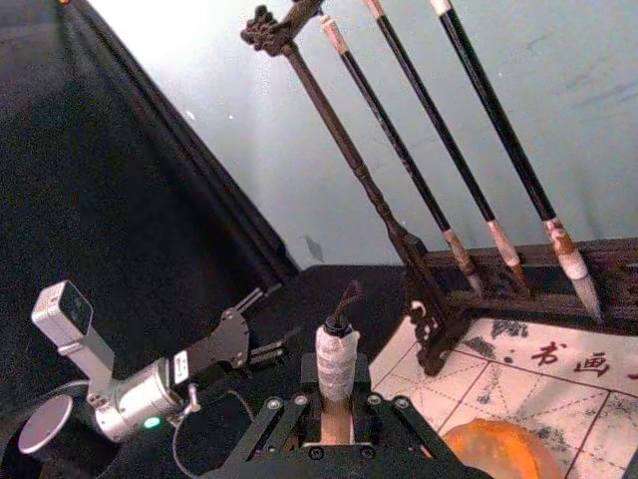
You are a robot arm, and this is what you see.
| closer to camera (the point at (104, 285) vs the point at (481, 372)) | point at (481, 372) |
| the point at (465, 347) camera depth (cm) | 39 |
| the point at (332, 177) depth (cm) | 64 |
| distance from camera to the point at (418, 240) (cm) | 37 |
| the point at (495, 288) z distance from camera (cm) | 32 |
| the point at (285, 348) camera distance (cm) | 39 |
